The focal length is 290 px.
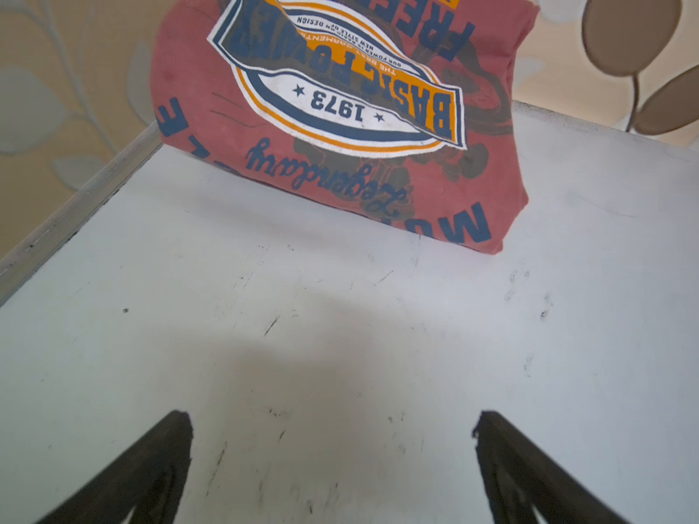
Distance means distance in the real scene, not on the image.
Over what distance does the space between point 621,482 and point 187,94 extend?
321 millimetres

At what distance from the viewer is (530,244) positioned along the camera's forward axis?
0.25 m

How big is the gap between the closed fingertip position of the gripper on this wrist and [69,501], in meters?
0.06

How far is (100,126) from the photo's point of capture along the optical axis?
246 mm

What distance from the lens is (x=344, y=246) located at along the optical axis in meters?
0.22

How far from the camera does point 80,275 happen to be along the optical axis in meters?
0.18

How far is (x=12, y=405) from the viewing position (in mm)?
142

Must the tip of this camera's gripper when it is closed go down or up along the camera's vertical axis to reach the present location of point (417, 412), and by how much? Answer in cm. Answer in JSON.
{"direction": "down", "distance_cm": 2.9}

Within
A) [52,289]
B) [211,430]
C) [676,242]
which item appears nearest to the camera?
[211,430]

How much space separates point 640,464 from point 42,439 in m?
0.31

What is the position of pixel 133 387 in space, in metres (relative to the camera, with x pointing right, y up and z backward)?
(-0.119, -0.065, -0.155)

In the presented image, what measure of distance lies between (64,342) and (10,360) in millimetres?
25

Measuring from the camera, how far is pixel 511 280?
8.84 inches

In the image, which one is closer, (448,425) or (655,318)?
(448,425)

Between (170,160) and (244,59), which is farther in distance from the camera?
(170,160)

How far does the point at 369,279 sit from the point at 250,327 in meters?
0.08

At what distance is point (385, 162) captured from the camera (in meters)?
0.19

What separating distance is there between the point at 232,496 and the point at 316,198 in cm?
16.5

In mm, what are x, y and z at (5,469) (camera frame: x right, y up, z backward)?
(-163, -91, -130)

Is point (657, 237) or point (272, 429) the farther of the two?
point (657, 237)

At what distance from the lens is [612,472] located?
0.17 m

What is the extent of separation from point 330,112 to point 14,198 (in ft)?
0.77

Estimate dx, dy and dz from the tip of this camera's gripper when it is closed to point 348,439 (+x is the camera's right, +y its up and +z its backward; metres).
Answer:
(0.005, -0.038, -0.063)

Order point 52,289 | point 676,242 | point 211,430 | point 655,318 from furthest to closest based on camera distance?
1. point 676,242
2. point 655,318
3. point 52,289
4. point 211,430

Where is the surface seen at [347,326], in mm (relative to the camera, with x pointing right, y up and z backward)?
(-2, -39, -188)

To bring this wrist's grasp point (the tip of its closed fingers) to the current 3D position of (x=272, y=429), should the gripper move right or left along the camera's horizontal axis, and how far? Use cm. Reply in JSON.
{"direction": "left", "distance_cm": 3.6}

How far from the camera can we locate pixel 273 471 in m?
0.14
